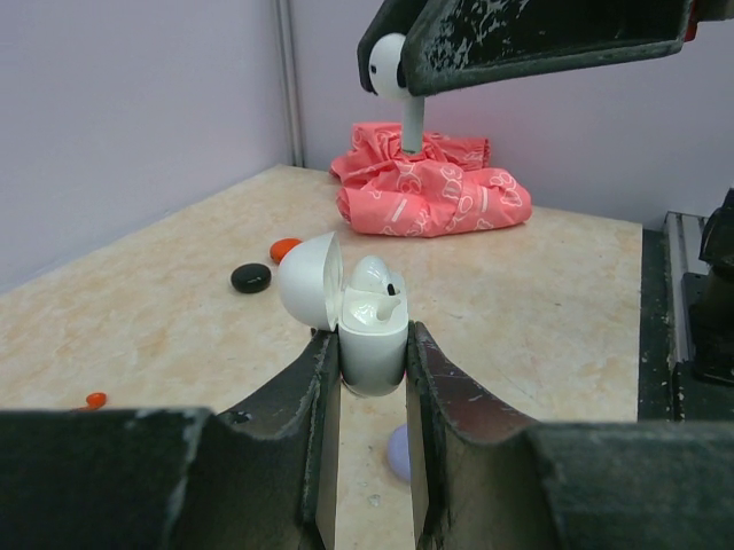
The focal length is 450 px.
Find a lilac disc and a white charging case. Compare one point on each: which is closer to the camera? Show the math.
Lilac disc: pixel (398, 457), depth ≈ 32.8 cm
White charging case: pixel (371, 317), depth ≈ 12.5 cm
Depths: 12.5 < 32.8
Closer: white charging case
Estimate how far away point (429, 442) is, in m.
0.08
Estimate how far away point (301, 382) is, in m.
0.09
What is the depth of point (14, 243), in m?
0.56
